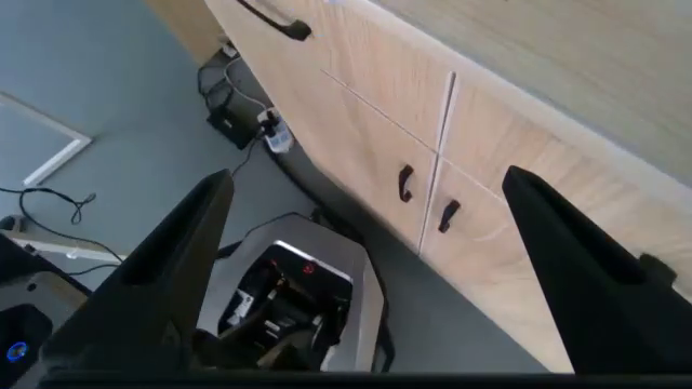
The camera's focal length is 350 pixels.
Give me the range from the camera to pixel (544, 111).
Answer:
I'd estimate 19.3 centimeters.
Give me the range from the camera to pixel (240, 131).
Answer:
I'd estimate 126.0 centimeters.
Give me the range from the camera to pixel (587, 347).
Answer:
I'd estimate 8.2 centimeters.
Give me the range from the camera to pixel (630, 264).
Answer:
I'd estimate 8.1 centimeters.
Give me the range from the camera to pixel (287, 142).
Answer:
I'd estimate 120.8 centimeters.
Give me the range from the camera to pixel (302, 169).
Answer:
I'd estimate 117.2 centimeters.
